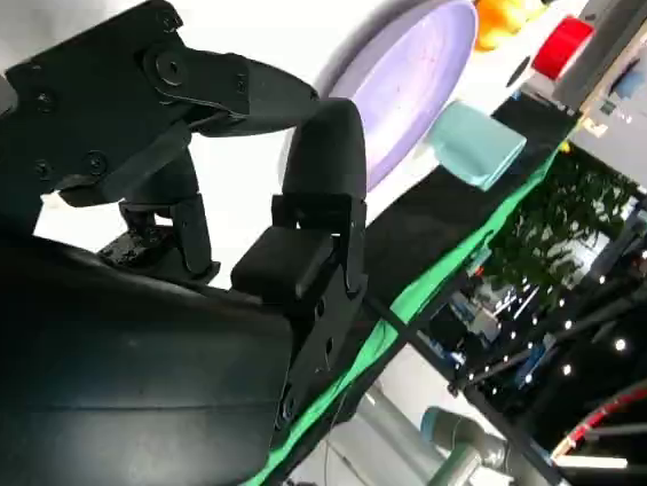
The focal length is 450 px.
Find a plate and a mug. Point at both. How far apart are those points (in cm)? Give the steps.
Plate: at (416, 63), depth: about 37.7 cm
Mug: at (479, 142), depth: about 52.5 cm
Offset across the image: about 12.0 cm
Depth offset = 52.5 - 37.7 = 14.8 cm
Total distance = sqrt(offset across the image^2 + depth offset^2) = sqrt(12.0^2 + 14.8^2) = 19.1 cm
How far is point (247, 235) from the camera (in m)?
0.364
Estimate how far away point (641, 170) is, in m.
2.408
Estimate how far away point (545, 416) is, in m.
4.833
